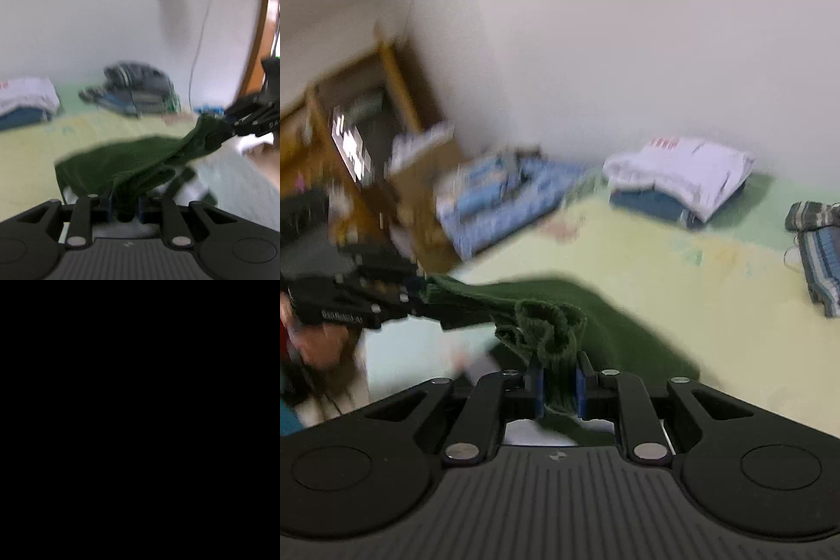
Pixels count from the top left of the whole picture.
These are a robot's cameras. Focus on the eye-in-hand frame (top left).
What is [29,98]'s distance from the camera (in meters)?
0.392

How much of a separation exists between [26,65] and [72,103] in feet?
0.802

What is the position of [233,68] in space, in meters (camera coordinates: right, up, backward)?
(0.716, 0.545, -1.150)

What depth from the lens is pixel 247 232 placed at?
57 millimetres

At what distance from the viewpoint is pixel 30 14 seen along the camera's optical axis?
40.5 centimetres

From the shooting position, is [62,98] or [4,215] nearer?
[4,215]

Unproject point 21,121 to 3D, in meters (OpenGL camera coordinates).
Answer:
(-0.305, 0.051, -0.392)

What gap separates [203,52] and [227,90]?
48.9 centimetres

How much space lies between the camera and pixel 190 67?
3.053 feet

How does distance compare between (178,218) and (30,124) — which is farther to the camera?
(30,124)

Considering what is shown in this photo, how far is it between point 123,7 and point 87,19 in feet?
0.501

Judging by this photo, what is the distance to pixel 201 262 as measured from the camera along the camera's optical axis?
48 mm

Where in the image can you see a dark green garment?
(124, 159)

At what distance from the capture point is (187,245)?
0.056 metres

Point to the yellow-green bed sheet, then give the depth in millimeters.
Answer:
(4, 168), 285 millimeters

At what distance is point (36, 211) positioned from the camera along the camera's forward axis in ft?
0.248

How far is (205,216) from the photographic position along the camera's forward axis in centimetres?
7.6

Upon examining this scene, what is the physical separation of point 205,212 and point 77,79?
69.8 centimetres

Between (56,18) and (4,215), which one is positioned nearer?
(4,215)
